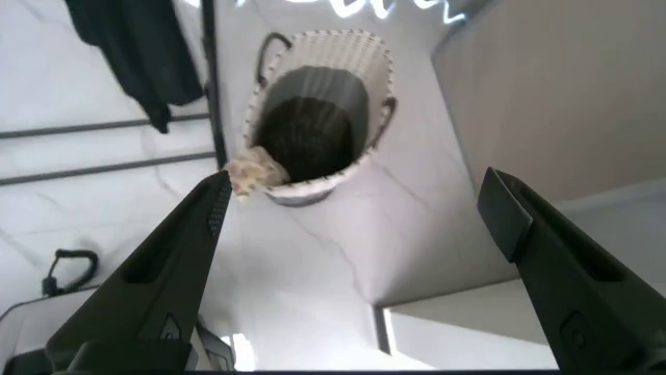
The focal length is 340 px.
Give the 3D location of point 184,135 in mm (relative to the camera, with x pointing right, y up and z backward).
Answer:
(-482, 175, -1124)

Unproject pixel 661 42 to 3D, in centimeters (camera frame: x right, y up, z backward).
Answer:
(83.8, 36.9, -84.1)

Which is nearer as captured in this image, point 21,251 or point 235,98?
point 21,251

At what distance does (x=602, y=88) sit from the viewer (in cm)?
96.2

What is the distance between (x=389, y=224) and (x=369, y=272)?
0.191 m

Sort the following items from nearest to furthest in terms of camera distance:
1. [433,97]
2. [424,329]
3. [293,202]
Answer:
[424,329] < [293,202] < [433,97]

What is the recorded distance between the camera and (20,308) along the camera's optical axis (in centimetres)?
71.7

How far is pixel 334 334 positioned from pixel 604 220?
0.943m

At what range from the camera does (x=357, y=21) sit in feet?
4.725

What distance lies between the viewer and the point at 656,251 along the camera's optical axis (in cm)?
92.8

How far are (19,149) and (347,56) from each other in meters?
0.999

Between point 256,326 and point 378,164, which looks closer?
point 256,326

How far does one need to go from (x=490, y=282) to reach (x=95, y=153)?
4.809 feet

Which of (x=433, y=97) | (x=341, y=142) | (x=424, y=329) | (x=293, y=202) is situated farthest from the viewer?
(x=433, y=97)

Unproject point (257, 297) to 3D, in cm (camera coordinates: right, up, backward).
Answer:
(-22.6, -34.3, -106.5)

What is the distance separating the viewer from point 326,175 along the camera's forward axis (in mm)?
1211

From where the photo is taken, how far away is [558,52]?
105.3 cm

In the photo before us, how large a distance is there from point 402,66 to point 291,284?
1.008 meters

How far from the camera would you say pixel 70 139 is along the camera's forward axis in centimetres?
102.7

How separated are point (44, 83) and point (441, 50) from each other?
146.6cm

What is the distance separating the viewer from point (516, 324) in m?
0.660

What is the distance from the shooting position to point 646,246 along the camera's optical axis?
93.8 centimetres

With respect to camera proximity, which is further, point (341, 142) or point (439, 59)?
point (439, 59)
